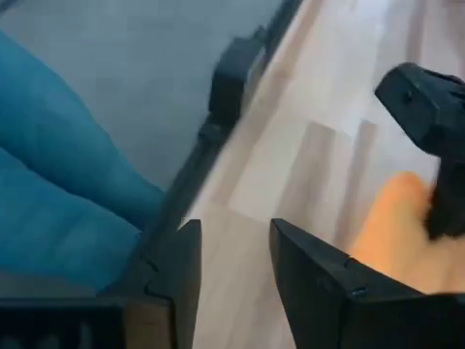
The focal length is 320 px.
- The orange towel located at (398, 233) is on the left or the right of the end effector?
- Hmm, right.
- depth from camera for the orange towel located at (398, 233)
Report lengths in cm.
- It's roughly 21.6 centimetres from the lens.
